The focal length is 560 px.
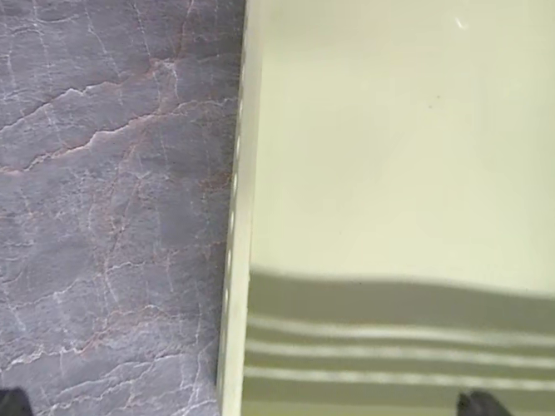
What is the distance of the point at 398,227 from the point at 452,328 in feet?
0.167

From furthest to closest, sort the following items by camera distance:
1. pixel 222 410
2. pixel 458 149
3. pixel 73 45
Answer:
pixel 458 149 → pixel 73 45 → pixel 222 410

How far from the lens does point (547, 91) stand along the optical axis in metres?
0.292

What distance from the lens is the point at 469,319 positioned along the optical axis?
0.285 meters

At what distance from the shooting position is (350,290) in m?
0.272

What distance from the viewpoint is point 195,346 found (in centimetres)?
25.9

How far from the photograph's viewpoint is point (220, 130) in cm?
25.9

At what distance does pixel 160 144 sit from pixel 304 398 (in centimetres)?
12.4

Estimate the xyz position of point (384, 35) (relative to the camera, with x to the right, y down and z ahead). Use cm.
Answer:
(5.3, -8.1, 27.2)

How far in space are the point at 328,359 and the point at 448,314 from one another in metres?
0.061

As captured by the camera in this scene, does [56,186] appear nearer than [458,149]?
Yes

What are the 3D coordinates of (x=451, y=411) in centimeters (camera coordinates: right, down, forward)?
(7.9, 8.4, 28.2)

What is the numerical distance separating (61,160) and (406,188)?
162mm

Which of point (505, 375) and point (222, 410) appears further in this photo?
point (505, 375)

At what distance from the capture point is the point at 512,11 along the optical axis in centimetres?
28.7

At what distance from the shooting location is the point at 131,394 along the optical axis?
0.254 m

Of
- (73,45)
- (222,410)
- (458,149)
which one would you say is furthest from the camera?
(458,149)

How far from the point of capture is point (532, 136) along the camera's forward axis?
0.291 m

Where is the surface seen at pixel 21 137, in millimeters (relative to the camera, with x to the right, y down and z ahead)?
(-114, -30, 240)

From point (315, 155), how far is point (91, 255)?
11.0 cm

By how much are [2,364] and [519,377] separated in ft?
0.774

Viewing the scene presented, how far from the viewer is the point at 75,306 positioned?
247 millimetres
